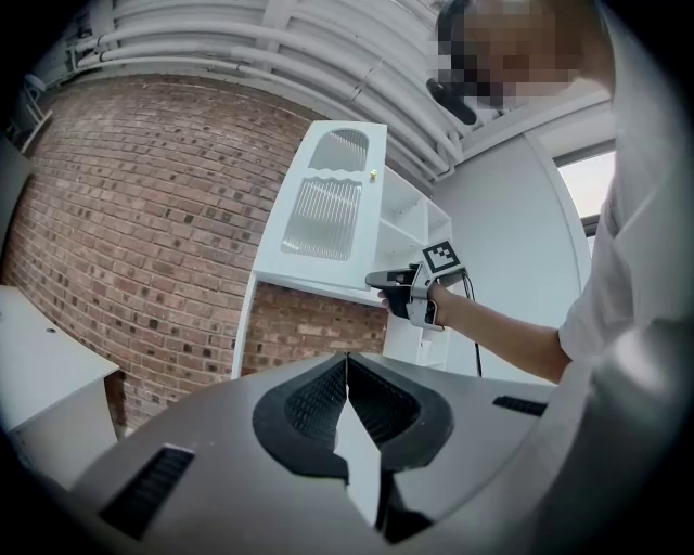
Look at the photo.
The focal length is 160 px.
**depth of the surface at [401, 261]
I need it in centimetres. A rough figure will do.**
The depth is 88 centimetres.

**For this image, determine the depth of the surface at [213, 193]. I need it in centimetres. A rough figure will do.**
That's 59 centimetres.

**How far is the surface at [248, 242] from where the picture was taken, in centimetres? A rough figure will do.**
Approximately 67 centimetres.

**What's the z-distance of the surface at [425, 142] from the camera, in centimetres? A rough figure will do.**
I'd estimate 102 centimetres.

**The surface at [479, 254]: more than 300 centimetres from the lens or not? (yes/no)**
No.

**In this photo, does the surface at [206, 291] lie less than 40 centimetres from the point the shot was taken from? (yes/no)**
No.

